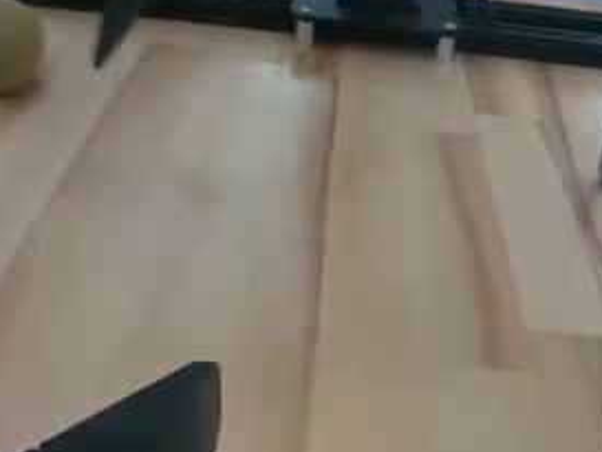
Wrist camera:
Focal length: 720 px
From the lens, the spot at (27, 192) is about 0.374 m away.
From the lens, the spot at (40, 305) is about 0.310 m away.
From the lens, the spot at (565, 226) is about 0.380 m away.
From the lens, the spot at (570, 433) is about 0.267 m away.
From the lens, the spot at (481, 95) is about 0.502 m away.
From the lens, the spot at (455, 106) is about 0.486 m away.
The spot at (481, 175) appears at a camera distance of 0.417 m.
